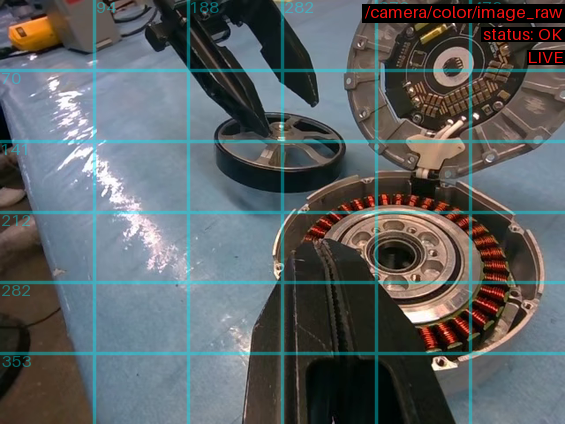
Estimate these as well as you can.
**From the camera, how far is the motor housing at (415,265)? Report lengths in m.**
0.137 metres

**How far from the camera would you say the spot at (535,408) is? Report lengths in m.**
0.118 metres

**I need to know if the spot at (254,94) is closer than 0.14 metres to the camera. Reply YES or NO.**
NO

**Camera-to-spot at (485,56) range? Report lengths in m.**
0.145 metres

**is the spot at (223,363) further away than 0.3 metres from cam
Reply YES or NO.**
NO

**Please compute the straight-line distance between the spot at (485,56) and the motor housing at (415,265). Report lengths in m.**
0.093 metres

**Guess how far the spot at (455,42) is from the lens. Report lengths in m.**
0.150 metres

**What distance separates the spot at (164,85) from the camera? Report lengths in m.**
0.439 metres

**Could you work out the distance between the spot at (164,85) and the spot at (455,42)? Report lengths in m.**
0.374 metres

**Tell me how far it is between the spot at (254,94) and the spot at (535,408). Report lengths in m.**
0.188 metres

